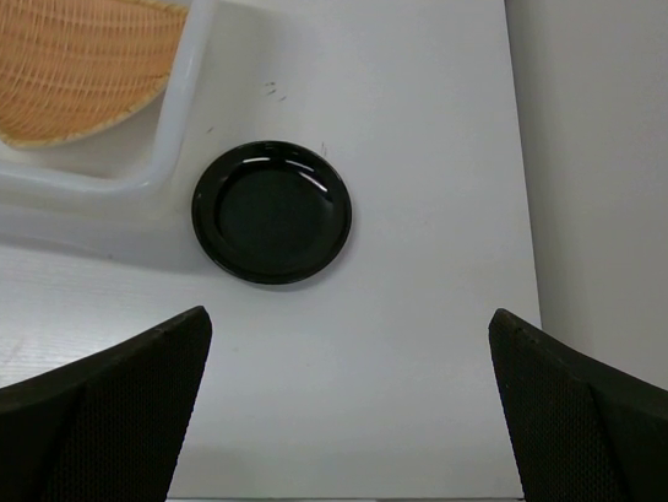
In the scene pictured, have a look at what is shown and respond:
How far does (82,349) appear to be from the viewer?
41.5cm

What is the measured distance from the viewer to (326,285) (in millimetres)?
459

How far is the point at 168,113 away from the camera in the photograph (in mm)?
358

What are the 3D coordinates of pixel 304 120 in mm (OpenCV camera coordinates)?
(-31, -139, 518)

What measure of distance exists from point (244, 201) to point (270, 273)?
0.249 ft

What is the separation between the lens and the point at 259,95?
52.2 centimetres

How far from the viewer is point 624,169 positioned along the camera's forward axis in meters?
0.481

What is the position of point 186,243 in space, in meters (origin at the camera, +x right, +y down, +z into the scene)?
(-0.136, -0.007, 0.457)

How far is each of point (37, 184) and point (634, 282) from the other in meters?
0.508

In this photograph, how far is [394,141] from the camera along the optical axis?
1.716 feet

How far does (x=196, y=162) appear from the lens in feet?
1.593

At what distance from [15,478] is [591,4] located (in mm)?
667

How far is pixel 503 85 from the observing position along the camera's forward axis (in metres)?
0.570

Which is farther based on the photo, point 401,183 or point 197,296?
point 401,183

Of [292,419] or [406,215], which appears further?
[406,215]

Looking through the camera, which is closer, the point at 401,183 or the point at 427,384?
the point at 427,384

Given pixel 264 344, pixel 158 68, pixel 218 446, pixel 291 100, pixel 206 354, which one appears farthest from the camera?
pixel 291 100

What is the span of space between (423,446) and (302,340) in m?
0.143

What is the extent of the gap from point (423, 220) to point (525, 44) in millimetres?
282

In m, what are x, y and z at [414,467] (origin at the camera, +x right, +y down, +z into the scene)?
(0.071, 0.189, 0.414)

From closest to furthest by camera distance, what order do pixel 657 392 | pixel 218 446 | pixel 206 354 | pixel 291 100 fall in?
pixel 657 392, pixel 206 354, pixel 218 446, pixel 291 100

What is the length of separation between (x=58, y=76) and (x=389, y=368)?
16.32 inches

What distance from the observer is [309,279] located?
45.9 cm
